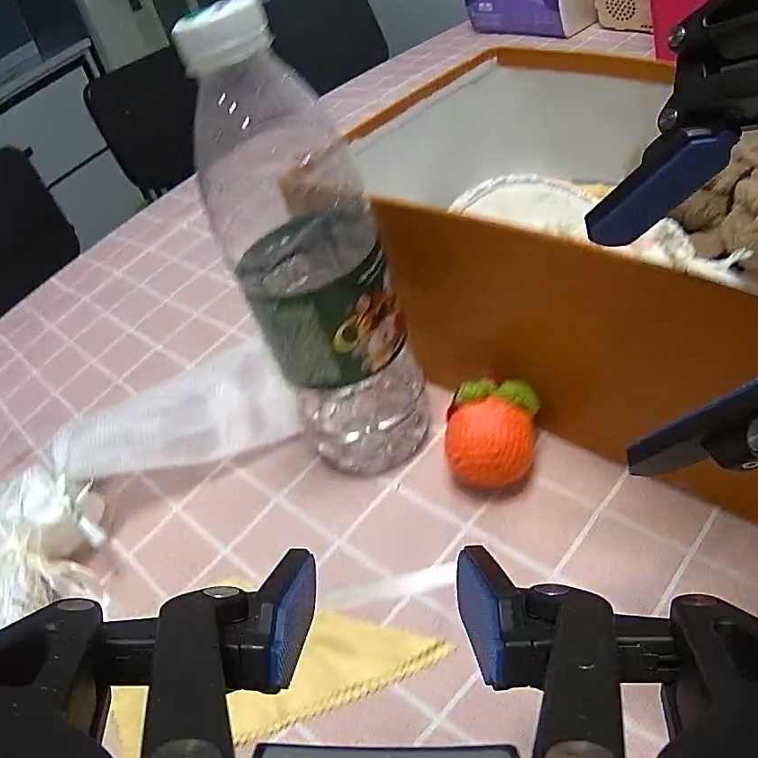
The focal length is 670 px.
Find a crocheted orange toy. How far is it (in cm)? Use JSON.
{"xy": [489, 442], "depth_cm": 27.5}
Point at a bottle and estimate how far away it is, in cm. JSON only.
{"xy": [285, 204], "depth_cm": 22.5}
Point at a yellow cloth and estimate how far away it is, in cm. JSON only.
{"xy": [349, 660], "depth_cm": 25.9}
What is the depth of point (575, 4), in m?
0.703
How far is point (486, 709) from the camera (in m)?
0.233
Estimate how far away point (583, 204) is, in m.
0.376
